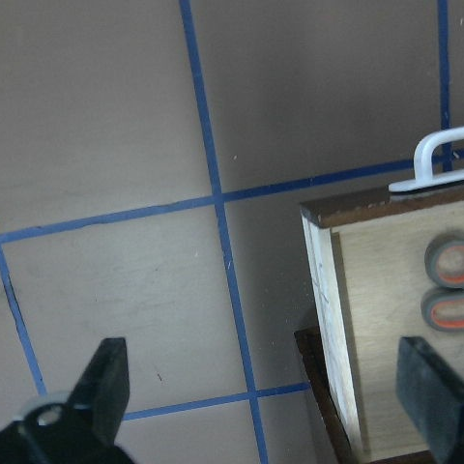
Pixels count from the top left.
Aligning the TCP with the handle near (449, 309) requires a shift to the right.
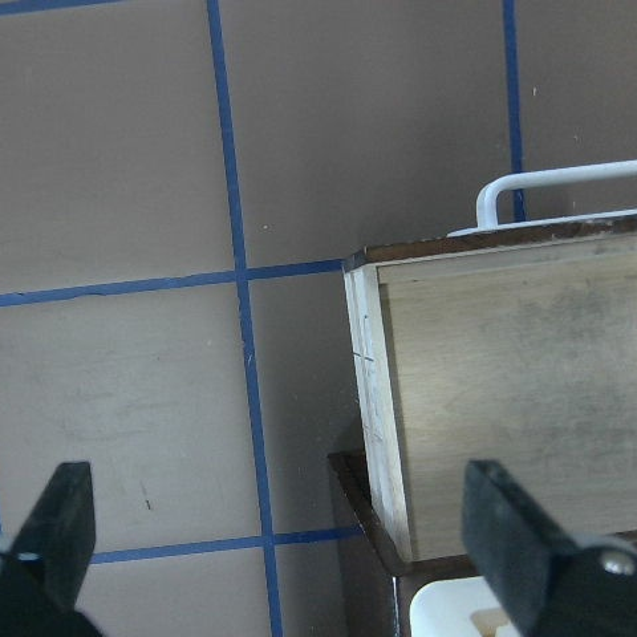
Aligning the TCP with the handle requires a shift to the right.
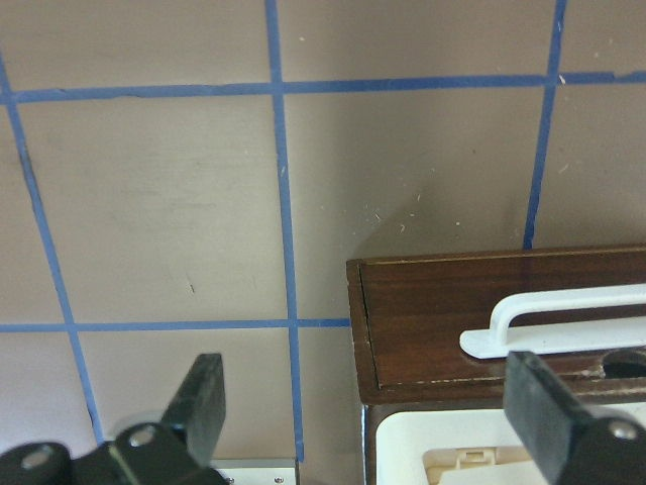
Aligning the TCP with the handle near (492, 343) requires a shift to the right.
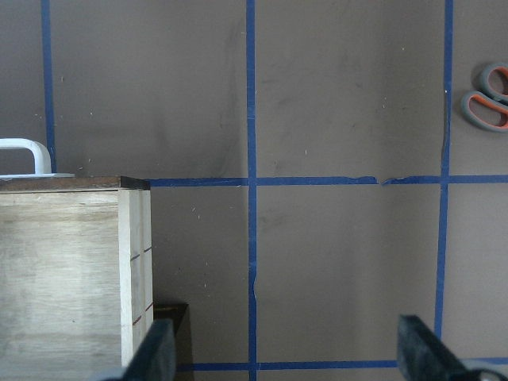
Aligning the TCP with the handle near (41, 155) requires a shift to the left.
